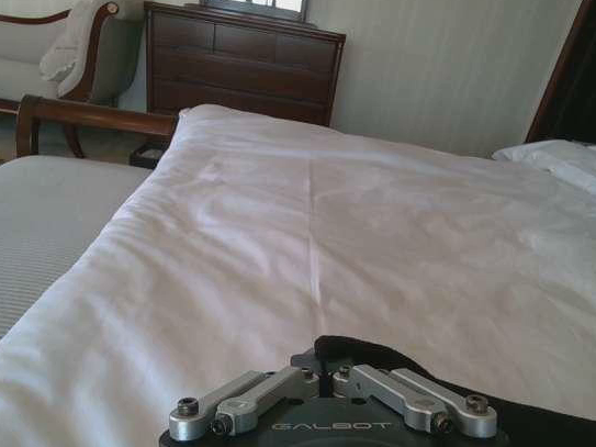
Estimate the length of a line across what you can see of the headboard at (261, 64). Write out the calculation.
Real span ~ 113.5 cm
Edge pixels: (147, 57), (338, 70)
Apparent span = sqrt((338 - 147)**2 + (70 - 57)**2) = 191 px
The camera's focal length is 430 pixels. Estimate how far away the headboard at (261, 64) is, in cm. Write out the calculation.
Distance from the camera = focal length * real span / apparent span = 430 * 113.5 / 191 = 255.5 cm
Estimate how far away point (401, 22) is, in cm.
287.9
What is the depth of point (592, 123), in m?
2.987
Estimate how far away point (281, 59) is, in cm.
254.5
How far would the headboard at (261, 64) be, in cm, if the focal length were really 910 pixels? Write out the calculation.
Distance from the camera = focal length * real span / apparent span = 910 * 113.5 / 191 = 540.8 cm
